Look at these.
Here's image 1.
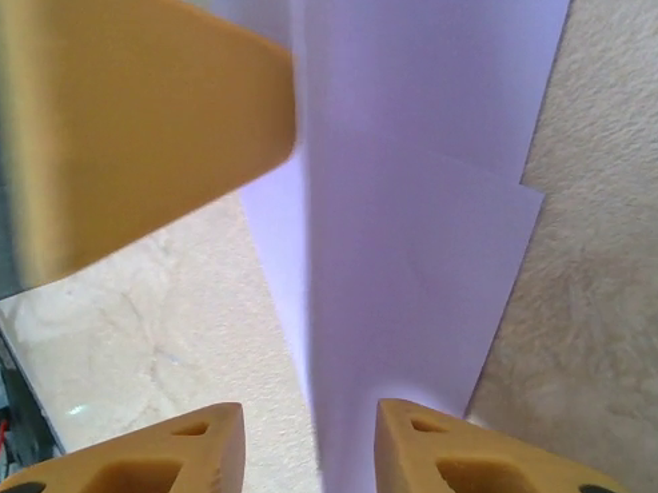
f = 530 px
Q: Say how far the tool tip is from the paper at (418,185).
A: About 4.8 centimeters.
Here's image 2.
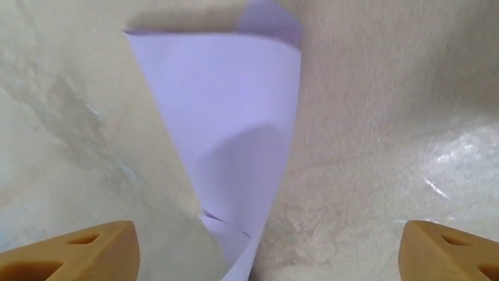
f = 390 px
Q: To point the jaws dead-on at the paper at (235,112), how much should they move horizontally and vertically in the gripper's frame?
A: 1.4 centimeters left and 0.1 centimeters up.
